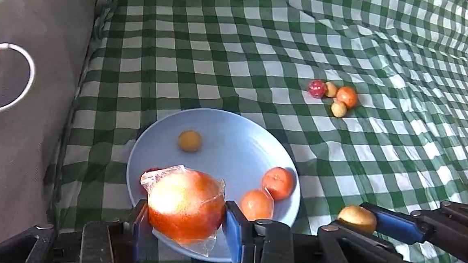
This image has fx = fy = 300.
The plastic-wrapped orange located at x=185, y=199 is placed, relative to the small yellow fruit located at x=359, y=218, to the left in this shot.
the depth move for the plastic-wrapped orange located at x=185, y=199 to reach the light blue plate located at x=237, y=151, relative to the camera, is farther
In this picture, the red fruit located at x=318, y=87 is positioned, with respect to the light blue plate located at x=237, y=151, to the right.
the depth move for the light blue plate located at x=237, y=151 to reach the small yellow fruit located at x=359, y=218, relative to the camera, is closer
